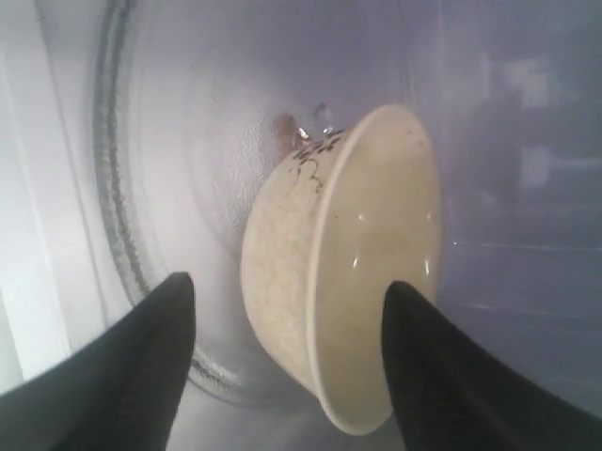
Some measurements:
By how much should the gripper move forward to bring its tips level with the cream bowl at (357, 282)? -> ~0.090 m
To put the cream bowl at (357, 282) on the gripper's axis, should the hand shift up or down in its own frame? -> down
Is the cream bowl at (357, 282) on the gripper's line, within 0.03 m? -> nope
